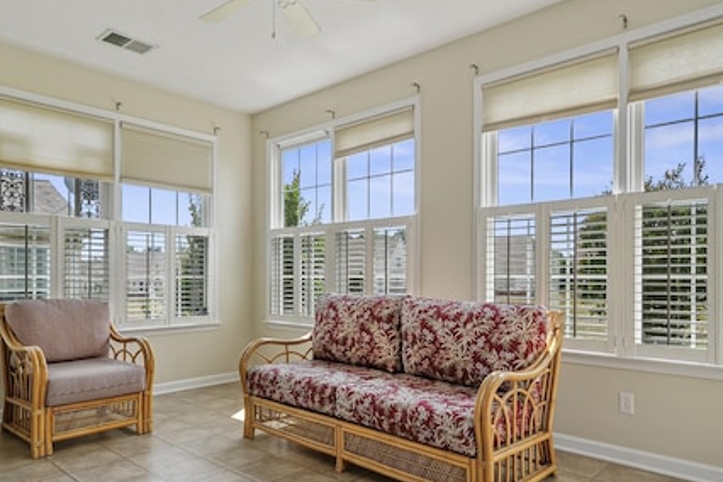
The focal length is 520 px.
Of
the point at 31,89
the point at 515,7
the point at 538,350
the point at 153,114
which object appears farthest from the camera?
the point at 153,114

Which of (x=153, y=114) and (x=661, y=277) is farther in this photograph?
(x=153, y=114)

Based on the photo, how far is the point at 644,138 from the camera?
3.19 meters

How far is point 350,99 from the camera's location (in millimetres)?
4855

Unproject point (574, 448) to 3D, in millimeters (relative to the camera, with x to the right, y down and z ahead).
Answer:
(1385, 1353, 3271)

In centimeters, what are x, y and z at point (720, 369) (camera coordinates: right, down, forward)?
(194, 69, 274)

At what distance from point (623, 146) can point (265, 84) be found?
3182 millimetres

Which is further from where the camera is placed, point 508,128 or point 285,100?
point 285,100

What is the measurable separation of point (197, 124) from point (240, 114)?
564mm

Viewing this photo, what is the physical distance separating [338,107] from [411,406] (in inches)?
125

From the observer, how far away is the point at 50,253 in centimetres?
429

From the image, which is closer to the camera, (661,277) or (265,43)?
(661,277)

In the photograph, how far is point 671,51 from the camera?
10.2 ft

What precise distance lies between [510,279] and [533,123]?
1.09m

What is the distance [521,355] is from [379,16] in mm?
2478

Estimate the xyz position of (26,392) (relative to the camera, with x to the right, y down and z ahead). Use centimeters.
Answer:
(-221, 101, 338)

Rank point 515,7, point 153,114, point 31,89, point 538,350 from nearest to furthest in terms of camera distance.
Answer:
1. point 538,350
2. point 515,7
3. point 31,89
4. point 153,114

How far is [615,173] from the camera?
3249 mm

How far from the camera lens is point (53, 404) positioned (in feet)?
10.8

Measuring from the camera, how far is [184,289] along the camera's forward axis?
518cm

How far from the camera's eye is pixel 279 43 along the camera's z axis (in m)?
4.11

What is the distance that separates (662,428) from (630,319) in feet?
2.12

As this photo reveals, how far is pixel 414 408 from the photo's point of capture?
2.58 metres
